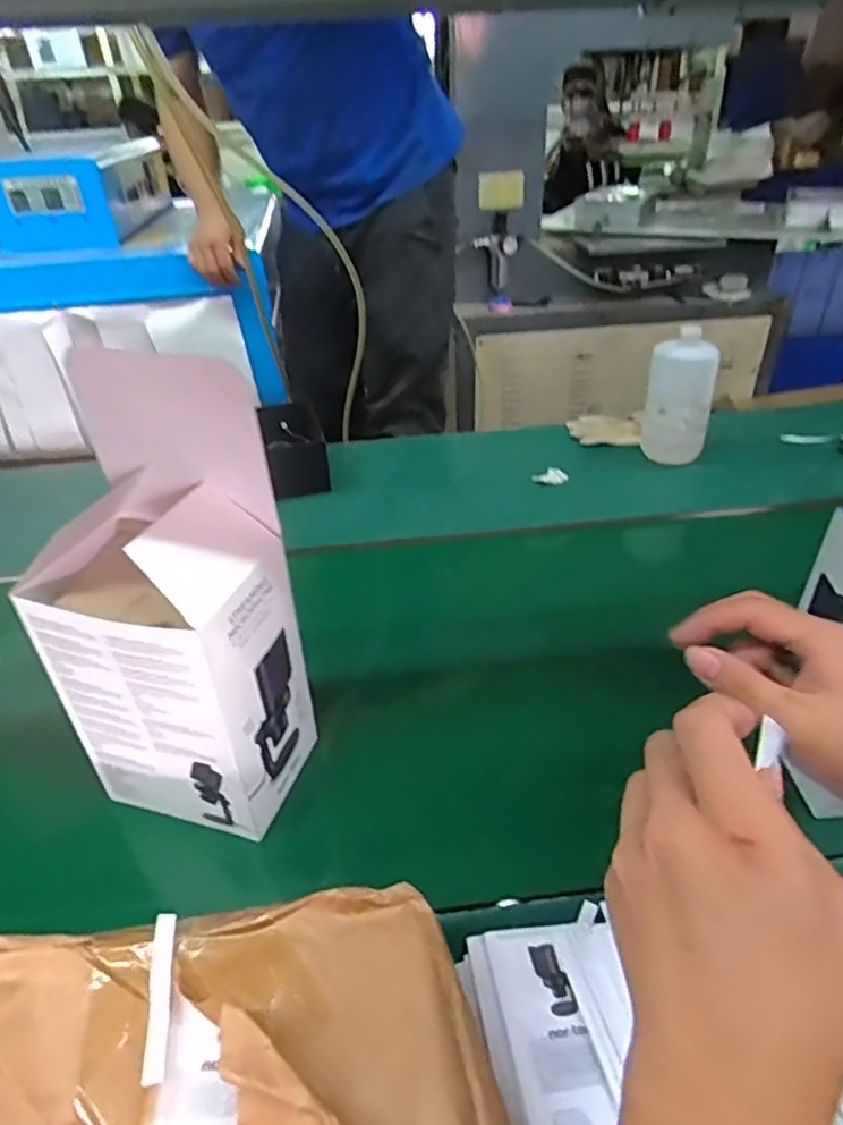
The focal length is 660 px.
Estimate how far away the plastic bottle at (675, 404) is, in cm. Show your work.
Endpoints: (692, 325), (666, 466)
Real size: about 22.2 cm
Size in the image = sqrt((692 - 666)^2 + (466 - 325)^2) = 143 px
Distance from the camera = focal length * real size / size in the image = 660 * 22.2 / 143 = 102.5 cm
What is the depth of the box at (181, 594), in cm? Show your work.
Endpoints: (113, 348), (200, 826)
Real size: about 36.6 cm
Size in the image = sqrt((200 - 113)^2 + (826 - 348)^2) = 486 px
Distance from the camera = focal length * real size / size in the image = 660 * 36.6 / 486 = 49.7 cm
